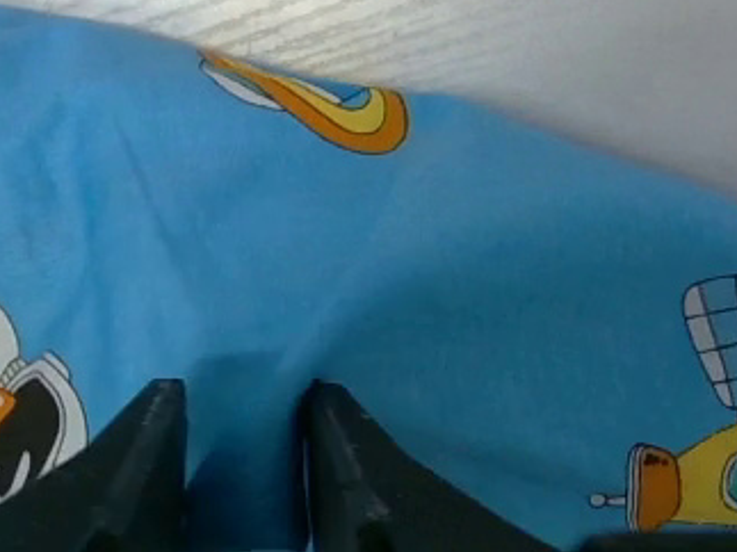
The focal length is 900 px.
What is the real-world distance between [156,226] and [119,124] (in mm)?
21

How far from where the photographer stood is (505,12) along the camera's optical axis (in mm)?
182

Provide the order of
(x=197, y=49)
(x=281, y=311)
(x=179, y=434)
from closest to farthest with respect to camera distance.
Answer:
(x=179, y=434) → (x=281, y=311) → (x=197, y=49)

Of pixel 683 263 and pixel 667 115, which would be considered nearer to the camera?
pixel 683 263

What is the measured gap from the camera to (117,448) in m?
0.11

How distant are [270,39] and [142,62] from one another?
0.103 feet

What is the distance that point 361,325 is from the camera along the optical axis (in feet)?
0.49

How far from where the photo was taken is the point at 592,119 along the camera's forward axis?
0.604ft

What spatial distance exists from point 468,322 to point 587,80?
0.201ft

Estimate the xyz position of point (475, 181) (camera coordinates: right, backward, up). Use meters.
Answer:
(0.018, -0.155, 0.016)

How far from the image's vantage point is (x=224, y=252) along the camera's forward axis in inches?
6.19

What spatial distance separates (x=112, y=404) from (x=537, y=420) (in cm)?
7.7

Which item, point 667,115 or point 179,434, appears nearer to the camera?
point 179,434

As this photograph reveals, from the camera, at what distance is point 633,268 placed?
15.3cm

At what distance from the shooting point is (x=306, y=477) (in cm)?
15.0

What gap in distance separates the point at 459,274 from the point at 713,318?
4.2 cm

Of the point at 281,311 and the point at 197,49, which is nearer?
the point at 281,311

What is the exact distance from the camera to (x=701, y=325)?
0.15 meters

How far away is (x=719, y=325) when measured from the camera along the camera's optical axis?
0.16 meters

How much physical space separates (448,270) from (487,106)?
5.0 centimetres

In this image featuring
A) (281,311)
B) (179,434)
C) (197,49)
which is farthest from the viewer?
(197,49)

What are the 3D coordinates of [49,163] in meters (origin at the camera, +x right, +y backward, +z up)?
(-0.061, -0.167, 0.022)

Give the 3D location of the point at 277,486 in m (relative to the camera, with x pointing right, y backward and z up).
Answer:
(-0.015, -0.148, -0.035)
